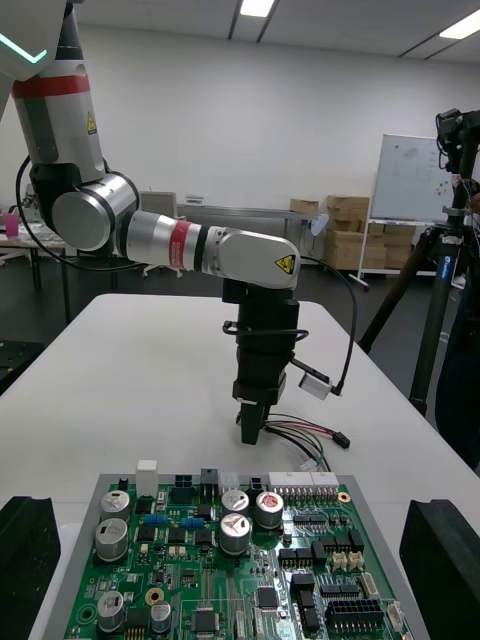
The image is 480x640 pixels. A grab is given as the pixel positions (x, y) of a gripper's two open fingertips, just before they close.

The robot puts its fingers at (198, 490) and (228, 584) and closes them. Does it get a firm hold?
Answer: No

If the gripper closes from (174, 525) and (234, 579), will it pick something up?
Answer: No

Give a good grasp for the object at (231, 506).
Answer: [[208, 503], [263, 554]]

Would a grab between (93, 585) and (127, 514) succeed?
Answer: No

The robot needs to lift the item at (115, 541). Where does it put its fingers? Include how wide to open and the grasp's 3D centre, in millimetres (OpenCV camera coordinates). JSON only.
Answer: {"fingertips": [[76, 555], [147, 538]], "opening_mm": 40, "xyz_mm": [-71, 131, 227]}

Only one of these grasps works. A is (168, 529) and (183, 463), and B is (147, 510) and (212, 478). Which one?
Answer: A

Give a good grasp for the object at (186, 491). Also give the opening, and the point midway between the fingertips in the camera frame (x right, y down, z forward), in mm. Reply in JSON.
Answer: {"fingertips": [[175, 524], [186, 467]], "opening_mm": 52, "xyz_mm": [-36, 119, 270]}

